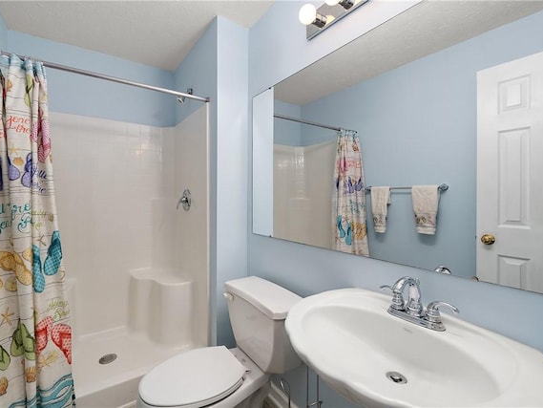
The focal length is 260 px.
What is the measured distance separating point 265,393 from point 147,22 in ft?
7.52

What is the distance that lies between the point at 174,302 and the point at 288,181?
47.2 inches

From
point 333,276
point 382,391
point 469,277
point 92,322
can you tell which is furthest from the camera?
point 92,322

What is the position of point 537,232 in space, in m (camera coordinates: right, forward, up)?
(0.65, 0.67, -0.07)

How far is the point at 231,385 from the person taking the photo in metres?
1.08

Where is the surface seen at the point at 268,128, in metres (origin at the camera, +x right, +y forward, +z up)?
(-0.02, 1.54, 0.45)

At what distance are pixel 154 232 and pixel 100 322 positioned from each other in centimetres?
80

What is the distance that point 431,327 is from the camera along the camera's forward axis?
0.75 m

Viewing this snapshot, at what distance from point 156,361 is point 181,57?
2.27 m

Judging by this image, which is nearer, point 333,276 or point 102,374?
point 333,276

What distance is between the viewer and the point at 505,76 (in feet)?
2.34

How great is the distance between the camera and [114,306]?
2057mm

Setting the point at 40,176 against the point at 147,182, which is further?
the point at 147,182

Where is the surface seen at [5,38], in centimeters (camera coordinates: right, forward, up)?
(-179, 165, 111)

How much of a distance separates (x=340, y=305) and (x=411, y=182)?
0.49 metres

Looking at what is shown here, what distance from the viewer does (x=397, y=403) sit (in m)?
0.49

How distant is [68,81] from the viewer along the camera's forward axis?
192cm

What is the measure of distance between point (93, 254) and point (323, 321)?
1.94 meters

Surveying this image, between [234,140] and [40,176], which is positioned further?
[234,140]

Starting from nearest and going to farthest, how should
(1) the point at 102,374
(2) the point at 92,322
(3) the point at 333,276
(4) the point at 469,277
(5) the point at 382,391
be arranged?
(5) the point at 382,391, (4) the point at 469,277, (3) the point at 333,276, (1) the point at 102,374, (2) the point at 92,322

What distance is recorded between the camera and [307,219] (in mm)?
1312

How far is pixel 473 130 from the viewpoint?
2.55 ft

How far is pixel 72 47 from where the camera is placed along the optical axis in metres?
1.92
